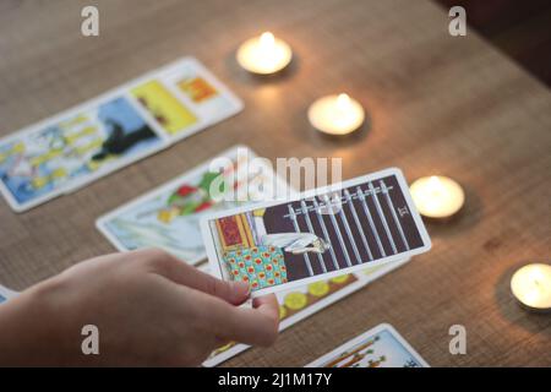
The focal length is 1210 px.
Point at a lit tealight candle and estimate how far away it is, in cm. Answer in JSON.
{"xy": [263, 54], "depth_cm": 81.9}
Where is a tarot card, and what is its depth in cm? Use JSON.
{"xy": [316, 233], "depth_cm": 66.7}
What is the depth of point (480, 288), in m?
0.69
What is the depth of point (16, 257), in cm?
72.2
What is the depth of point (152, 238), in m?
0.73
